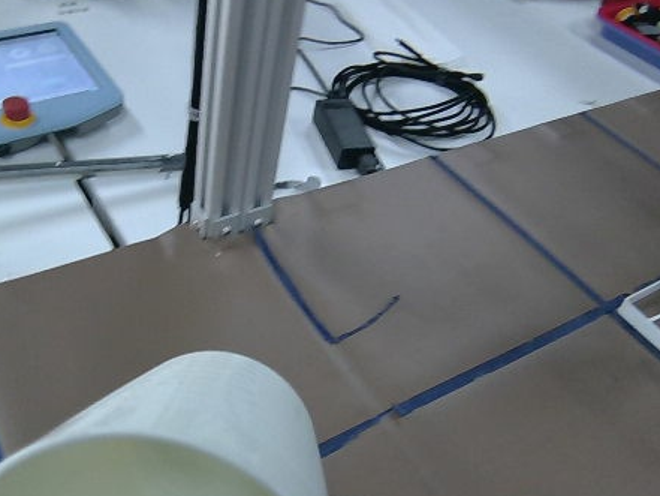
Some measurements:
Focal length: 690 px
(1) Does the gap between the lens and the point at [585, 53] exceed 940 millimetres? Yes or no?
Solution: yes
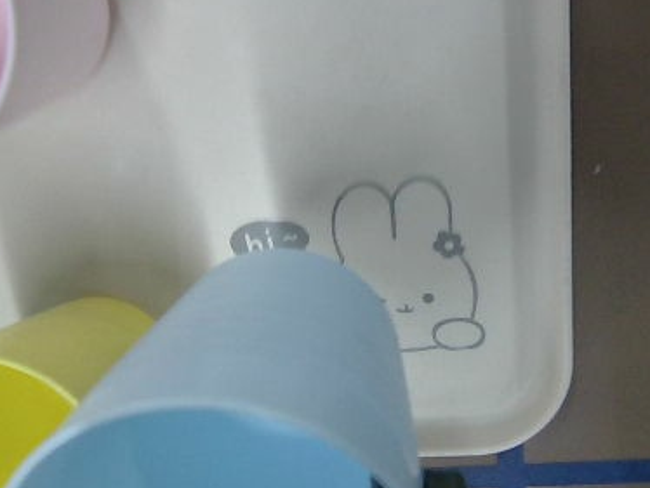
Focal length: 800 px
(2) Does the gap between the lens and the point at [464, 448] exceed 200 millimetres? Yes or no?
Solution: yes
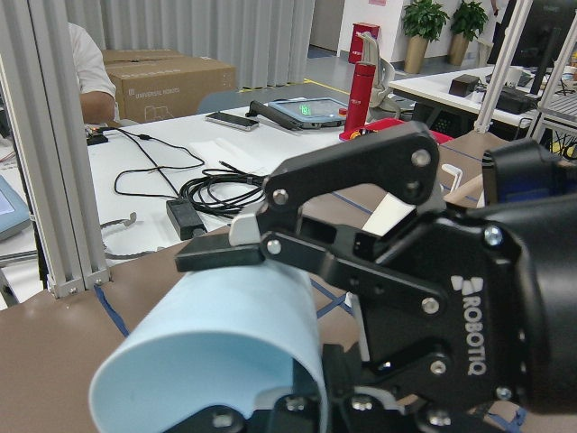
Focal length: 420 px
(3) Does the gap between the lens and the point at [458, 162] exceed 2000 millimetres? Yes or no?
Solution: no
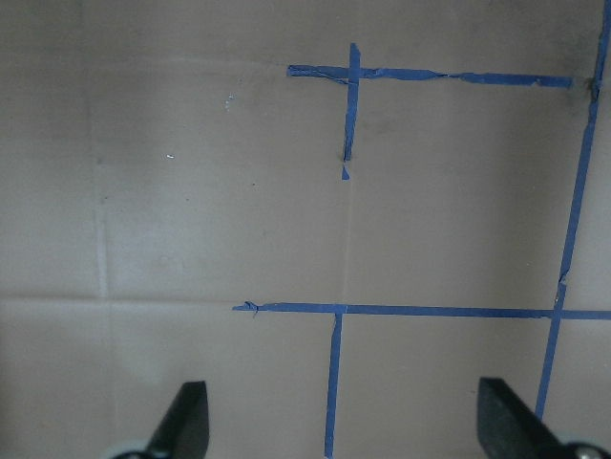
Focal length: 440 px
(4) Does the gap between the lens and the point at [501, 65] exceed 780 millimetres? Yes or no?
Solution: no
